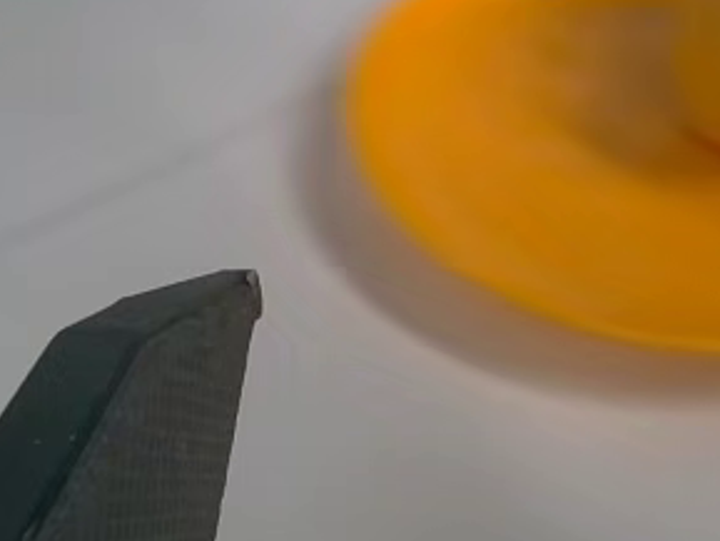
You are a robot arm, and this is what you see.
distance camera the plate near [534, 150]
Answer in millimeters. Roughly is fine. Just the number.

285

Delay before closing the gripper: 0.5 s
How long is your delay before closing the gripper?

The delay before closing the gripper is 0.5 s.

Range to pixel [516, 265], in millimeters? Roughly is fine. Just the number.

247

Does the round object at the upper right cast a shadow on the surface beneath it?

Yes, it does

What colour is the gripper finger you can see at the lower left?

Dark grey

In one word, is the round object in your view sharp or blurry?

Blurry

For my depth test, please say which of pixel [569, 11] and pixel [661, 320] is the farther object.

pixel [569, 11]

